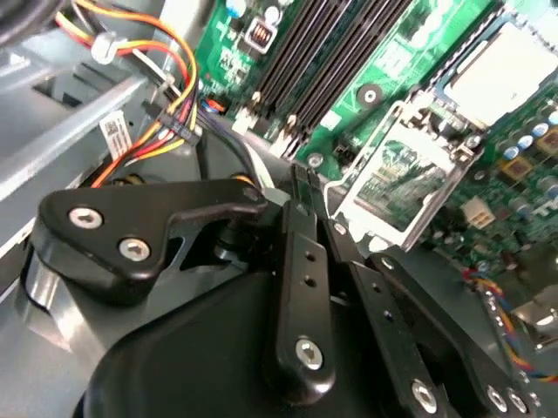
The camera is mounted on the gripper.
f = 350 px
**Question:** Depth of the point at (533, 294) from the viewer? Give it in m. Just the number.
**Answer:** 0.192

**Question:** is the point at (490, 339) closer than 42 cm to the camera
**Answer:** Yes

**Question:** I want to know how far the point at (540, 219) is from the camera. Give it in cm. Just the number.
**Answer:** 19.5

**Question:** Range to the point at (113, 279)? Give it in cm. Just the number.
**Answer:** 6.7

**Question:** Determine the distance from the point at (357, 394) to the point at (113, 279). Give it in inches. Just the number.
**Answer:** 2.1

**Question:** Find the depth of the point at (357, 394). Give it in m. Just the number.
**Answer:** 0.068

